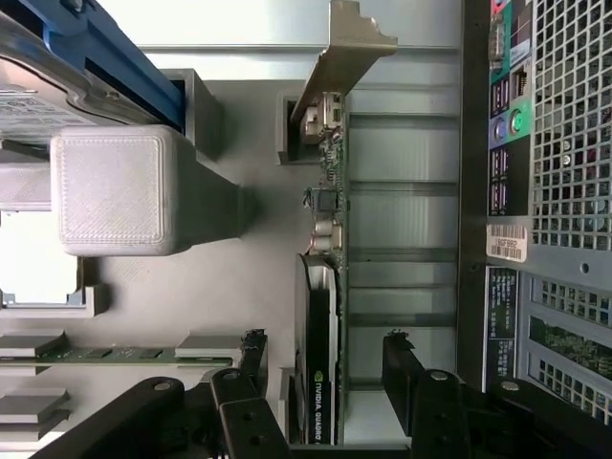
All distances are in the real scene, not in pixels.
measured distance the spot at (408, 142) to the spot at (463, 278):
8.5cm
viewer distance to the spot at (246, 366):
11.8cm
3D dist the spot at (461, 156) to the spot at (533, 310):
9.1cm
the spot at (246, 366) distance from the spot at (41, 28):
10.5cm
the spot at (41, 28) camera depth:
8.8cm
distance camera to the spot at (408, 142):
22.4cm
